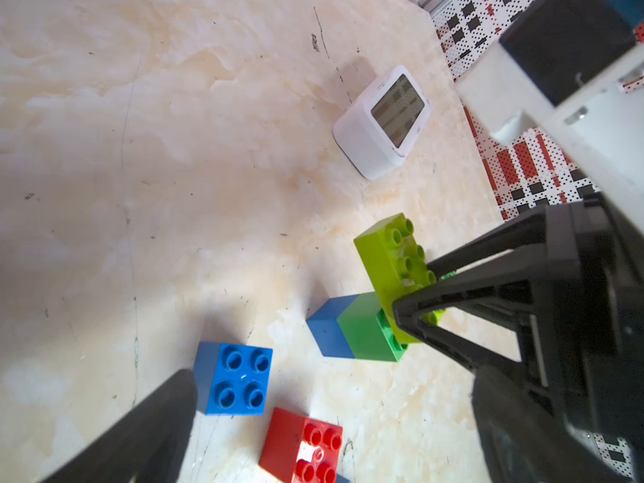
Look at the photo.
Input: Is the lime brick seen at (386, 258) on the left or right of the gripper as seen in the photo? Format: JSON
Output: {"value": "right"}
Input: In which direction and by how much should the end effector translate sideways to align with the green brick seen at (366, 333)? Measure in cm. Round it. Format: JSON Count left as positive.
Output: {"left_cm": -2}
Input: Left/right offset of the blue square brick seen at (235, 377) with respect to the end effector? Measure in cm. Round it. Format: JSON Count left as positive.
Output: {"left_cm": 5}
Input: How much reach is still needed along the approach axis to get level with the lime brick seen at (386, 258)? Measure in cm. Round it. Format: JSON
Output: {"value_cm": 7}
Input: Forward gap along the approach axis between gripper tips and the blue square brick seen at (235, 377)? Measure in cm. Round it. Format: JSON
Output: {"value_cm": 4}
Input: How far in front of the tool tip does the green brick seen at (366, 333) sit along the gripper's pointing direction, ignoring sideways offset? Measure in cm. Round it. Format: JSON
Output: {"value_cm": 8}
